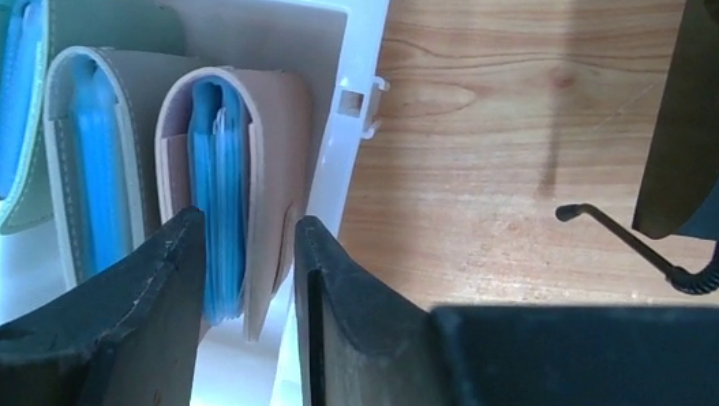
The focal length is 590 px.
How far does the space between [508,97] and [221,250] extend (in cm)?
13.9

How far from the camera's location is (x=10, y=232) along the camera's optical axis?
15.5 cm

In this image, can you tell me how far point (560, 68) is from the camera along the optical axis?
0.233m

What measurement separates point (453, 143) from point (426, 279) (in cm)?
5.8

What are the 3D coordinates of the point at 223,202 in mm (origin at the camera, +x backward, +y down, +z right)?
(-146, 0, -35)

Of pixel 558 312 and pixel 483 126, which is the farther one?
pixel 483 126

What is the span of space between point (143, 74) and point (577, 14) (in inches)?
6.49

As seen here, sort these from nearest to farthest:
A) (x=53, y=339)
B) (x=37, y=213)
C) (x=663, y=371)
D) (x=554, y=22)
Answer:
(x=663, y=371)
(x=53, y=339)
(x=37, y=213)
(x=554, y=22)

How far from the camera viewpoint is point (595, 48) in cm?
23.1

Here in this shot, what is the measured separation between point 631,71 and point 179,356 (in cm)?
19.8

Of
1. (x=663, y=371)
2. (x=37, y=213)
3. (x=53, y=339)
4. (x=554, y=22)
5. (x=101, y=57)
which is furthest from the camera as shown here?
(x=554, y=22)

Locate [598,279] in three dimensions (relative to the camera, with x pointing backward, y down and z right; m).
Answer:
(-0.247, 0.029, 0.091)

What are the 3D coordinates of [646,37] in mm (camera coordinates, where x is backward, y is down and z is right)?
(-229, -62, 105)

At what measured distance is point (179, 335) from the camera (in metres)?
0.107

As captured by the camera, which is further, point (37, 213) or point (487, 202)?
point (487, 202)

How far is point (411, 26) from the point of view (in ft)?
0.770

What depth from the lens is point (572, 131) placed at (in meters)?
0.237

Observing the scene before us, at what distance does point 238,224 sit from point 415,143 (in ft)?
0.370

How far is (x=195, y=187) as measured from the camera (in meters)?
0.146

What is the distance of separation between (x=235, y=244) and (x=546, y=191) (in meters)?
0.140

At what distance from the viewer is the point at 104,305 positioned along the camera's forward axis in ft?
0.277

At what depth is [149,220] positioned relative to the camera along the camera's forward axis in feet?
0.488

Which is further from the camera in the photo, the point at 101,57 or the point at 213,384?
the point at 213,384
